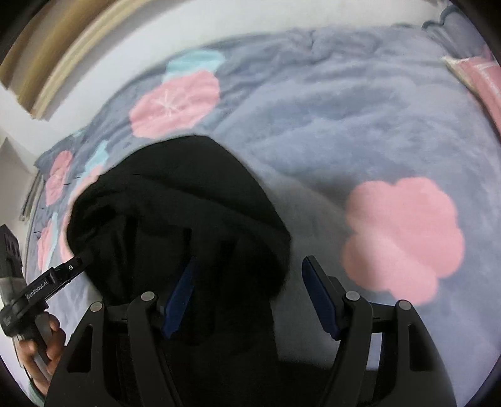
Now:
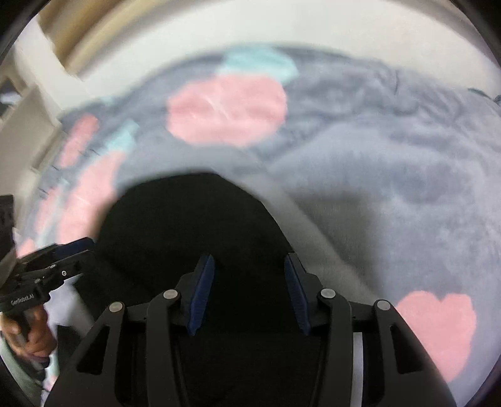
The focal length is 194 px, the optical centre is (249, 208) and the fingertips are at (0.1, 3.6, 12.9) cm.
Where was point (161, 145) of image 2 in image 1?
[129, 146]
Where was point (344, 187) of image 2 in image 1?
[271, 125]
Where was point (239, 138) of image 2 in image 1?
[187, 121]
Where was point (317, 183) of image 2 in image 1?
[249, 129]
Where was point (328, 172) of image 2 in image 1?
[257, 119]
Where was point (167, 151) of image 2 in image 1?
[135, 148]
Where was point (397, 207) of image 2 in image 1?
[319, 125]
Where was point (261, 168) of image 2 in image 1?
[208, 134]
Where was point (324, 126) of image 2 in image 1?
[250, 91]
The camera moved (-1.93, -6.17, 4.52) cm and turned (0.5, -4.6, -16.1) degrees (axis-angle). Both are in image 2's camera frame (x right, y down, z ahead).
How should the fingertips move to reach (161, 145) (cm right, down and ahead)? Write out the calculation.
In image 1: (129, 146)
Lens distortion: too large to triangulate
Depth ≈ 24.7 cm
Right of the camera ≈ -12.6 cm
Down from the camera ≈ -9.0 cm
Offset = (right, down, depth) - fingertips = (-12.6, -9.0, 24.7) - (0.1, 3.6, 12.9) = (-12.7, -12.6, 11.8) cm
Is that point where the fingertips would close? no
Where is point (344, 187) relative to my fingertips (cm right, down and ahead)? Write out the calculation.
In image 1: (271, 125)
Lens distortion: too large to triangulate
Depth ≈ 16.1 cm
Right of the camera ≈ 8.7 cm
Down from the camera ≈ -1.9 cm
Offset = (right, down, depth) - fingertips = (8.7, -1.9, 16.1) - (0.1, 3.6, 12.9) = (8.6, -5.5, 3.2) cm
Is that point where the fingertips would close? no
